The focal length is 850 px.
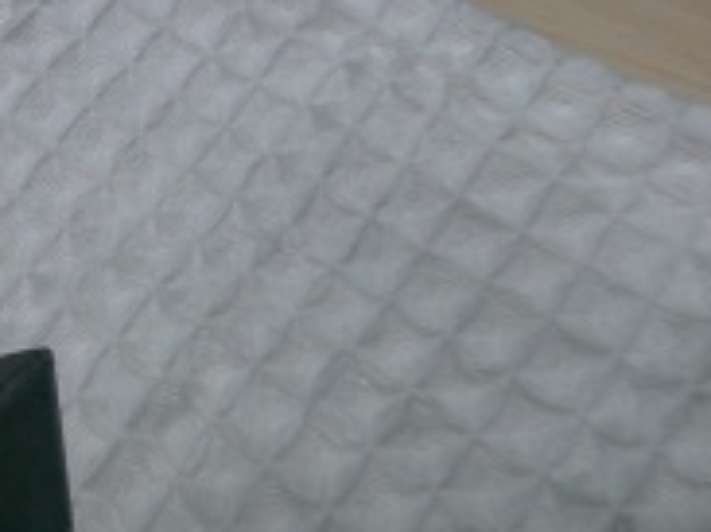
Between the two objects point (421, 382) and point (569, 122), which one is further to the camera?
point (569, 122)

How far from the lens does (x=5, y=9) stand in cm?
19.1

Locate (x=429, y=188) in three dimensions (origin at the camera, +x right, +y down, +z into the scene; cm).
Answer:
(1.4, -1.4, 15.5)

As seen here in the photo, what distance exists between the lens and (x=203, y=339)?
0.479ft

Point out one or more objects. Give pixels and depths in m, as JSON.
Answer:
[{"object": "cloth", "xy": [398, 363], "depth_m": 0.139}]

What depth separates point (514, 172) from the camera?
0.154 meters

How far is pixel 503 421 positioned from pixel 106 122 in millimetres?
99

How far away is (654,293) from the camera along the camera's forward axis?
14.0 centimetres

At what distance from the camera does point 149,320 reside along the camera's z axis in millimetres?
149

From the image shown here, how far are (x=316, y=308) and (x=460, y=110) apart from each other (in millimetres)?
48

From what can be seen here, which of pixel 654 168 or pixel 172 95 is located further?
pixel 172 95

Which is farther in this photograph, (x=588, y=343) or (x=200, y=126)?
(x=200, y=126)

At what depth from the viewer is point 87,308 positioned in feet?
0.500

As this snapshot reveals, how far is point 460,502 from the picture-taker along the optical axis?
0.417 ft

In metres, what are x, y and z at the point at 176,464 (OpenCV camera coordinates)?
(-0.029, 0.032, 0.136)

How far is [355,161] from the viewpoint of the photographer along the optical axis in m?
0.160

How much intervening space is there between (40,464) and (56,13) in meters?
0.133

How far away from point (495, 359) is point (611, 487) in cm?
2.7
